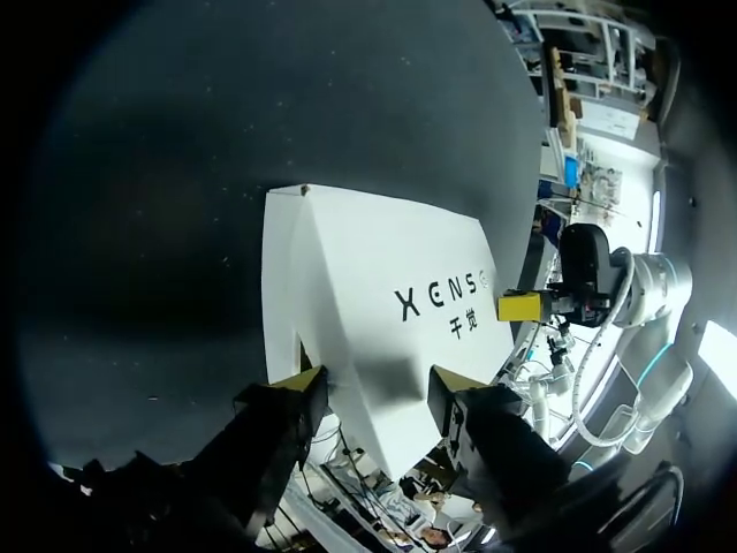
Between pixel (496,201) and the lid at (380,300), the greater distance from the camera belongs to pixel (496,201).
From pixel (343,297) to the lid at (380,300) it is 20 mm.
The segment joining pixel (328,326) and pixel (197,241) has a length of 88 mm.
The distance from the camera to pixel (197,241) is 103 mm.
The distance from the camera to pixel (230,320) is 131 mm.
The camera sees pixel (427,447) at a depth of 114 mm.
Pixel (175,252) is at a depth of 95 mm.
